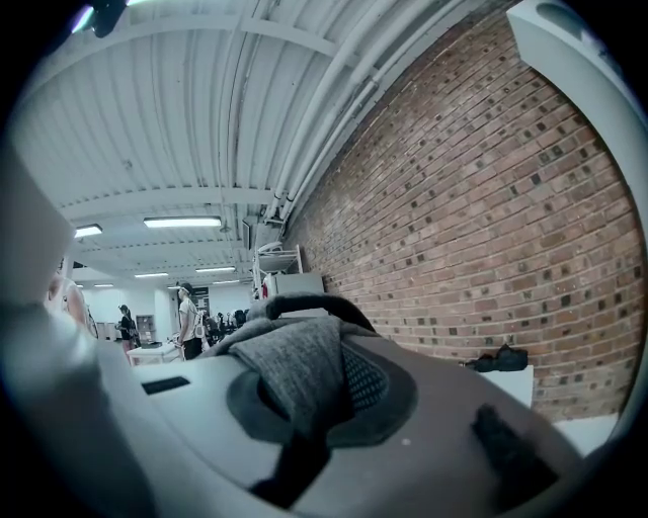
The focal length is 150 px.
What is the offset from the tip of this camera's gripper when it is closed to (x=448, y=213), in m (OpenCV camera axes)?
(0.592, -0.273, 0.506)

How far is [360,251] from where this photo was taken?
1187 millimetres

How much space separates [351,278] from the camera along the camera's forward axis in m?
1.304

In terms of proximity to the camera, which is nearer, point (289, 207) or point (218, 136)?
point (218, 136)

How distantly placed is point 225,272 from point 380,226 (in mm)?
4897

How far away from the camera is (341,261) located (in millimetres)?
1421

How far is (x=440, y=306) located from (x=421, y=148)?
868 mm

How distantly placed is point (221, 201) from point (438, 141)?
8.030ft

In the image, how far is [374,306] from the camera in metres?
1.089

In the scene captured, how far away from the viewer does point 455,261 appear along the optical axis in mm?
602

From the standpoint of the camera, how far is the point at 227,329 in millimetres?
5220

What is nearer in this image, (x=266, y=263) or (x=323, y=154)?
(x=323, y=154)

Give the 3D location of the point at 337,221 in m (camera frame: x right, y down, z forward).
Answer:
(0.100, -0.368, 1.437)

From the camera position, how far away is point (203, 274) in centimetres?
418.2

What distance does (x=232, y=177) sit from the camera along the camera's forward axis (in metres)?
1.731

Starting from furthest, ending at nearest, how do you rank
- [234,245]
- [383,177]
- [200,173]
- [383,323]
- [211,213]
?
[234,245] > [211,213] > [200,173] > [383,323] > [383,177]

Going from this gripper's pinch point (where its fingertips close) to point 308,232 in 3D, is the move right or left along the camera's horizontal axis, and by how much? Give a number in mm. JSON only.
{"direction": "left", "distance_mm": 252}

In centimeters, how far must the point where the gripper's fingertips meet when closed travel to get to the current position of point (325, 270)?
159.7

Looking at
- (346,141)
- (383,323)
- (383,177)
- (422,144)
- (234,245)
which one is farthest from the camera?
(234,245)

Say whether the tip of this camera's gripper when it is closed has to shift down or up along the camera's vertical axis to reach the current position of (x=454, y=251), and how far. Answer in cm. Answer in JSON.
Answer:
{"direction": "up", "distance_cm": 9.1}

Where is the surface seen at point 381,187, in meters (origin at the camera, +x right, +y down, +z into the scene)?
(0.369, -0.491, 0.958)

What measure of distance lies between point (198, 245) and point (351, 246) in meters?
3.846

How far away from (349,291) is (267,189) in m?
1.942

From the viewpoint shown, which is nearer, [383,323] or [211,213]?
[383,323]

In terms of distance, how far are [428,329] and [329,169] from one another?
1666 millimetres

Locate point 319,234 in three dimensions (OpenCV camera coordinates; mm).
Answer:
(-92, -297, 1785)

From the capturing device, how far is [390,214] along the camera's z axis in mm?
919
